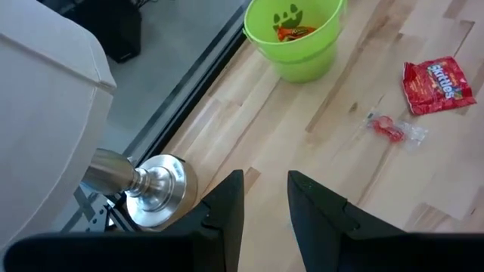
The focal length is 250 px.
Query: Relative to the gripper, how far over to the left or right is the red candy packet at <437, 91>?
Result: For the red candy packet at <437, 91>: 25.7 cm right.
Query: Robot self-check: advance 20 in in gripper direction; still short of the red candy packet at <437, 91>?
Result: No
